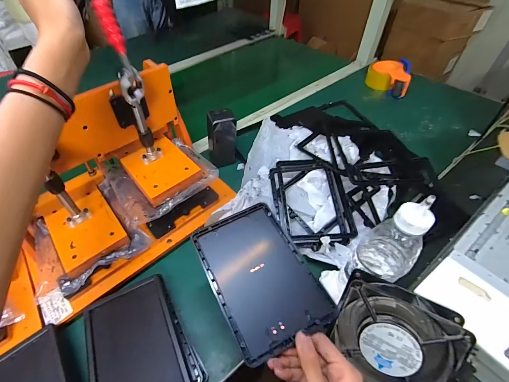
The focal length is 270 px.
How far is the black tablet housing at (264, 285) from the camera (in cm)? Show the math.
Edges: (227, 217), (291, 347)
Physical size: about 17.9 cm
Apparent size = sqrt((291 - 227)^2 + (347 - 217)^2) = 145 px
Depth = focal length * physical size / apparent size = 270 * 17.9 / 145 = 33.3 cm
